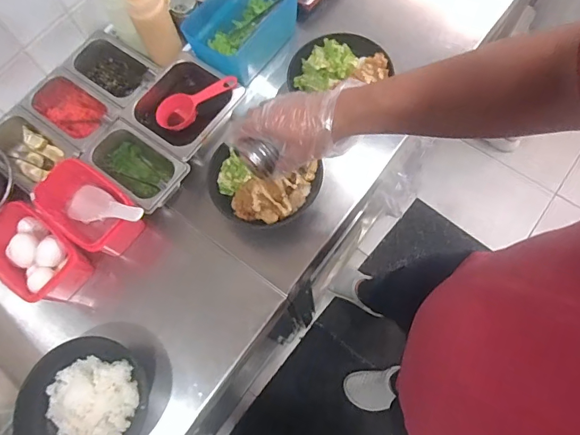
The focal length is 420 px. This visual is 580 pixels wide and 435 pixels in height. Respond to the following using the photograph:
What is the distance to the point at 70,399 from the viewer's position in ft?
1.992

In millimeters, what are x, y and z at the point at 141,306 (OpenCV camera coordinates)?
(-247, 148, 709)

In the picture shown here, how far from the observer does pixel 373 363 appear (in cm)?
134.6

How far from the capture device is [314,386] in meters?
1.348

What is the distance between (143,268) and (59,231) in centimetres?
14.6

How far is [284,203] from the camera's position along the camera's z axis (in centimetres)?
67.5

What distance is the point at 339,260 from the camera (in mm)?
1238

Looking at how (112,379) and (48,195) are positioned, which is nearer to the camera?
(112,379)

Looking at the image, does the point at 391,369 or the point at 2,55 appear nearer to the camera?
the point at 2,55

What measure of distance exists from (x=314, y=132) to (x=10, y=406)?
1.957 feet

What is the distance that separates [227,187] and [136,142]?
201 millimetres

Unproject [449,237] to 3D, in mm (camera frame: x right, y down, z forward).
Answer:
(572, 73, 1496)

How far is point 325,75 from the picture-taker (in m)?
0.738

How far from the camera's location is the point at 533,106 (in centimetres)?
38.0

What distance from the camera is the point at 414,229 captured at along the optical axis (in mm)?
1501

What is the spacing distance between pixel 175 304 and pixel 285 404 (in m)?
0.793

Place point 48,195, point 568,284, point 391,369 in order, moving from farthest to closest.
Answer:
point 391,369 → point 48,195 → point 568,284

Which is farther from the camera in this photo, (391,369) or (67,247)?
(391,369)

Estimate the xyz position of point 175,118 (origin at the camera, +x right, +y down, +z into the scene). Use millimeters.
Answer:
(-205, -177, 762)

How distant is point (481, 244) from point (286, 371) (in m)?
0.817

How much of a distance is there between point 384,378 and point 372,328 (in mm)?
171

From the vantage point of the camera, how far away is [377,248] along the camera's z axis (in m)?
1.485

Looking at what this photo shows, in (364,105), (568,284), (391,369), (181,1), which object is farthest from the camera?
(391,369)
